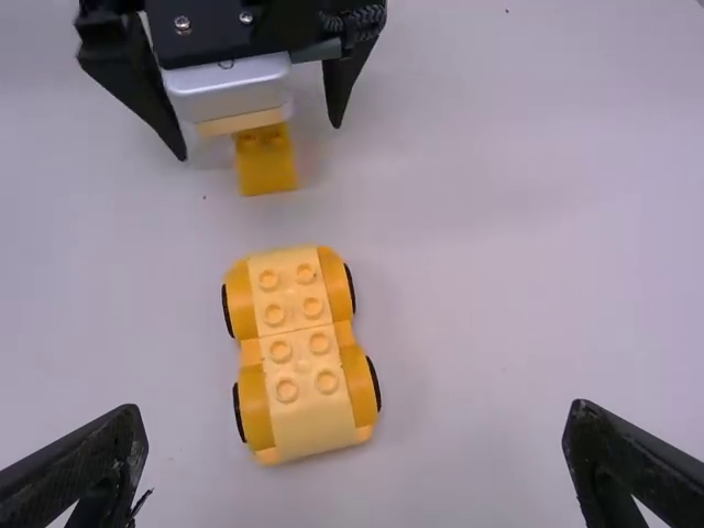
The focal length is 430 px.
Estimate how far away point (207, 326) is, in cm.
21.7
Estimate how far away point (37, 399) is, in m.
0.20
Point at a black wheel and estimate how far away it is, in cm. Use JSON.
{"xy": [372, 371], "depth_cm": 18.7}
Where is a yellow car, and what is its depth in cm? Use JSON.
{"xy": [306, 395], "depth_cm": 16.9}
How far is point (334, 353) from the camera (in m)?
0.18
